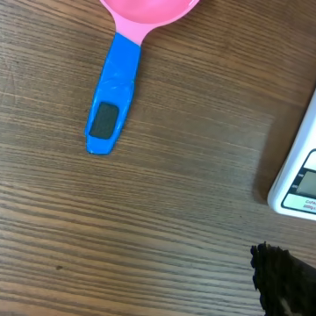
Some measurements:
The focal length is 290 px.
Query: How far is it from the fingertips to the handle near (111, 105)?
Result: Measured from the fingertips, the handle near (111, 105) is 11.6 centimeters away.
